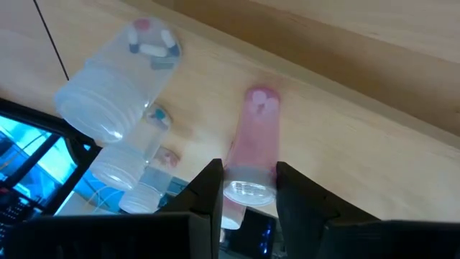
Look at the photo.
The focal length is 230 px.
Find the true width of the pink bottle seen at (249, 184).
2.2 centimetres
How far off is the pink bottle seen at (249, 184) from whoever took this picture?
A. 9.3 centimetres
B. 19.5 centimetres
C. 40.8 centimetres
A. 9.3 centimetres
